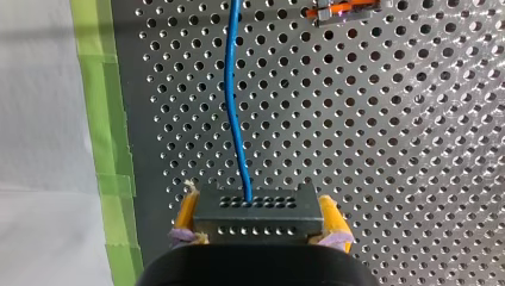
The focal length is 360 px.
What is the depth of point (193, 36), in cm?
33.2
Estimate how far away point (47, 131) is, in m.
0.395
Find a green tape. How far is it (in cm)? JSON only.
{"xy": [92, 12], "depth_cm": 33.7}
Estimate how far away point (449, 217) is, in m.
0.366
